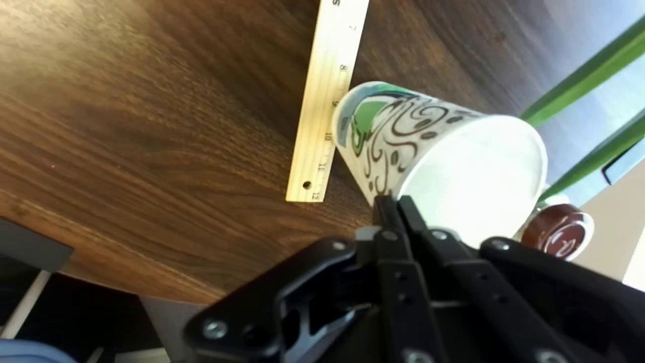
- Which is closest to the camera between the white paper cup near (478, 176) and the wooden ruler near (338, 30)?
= white paper cup
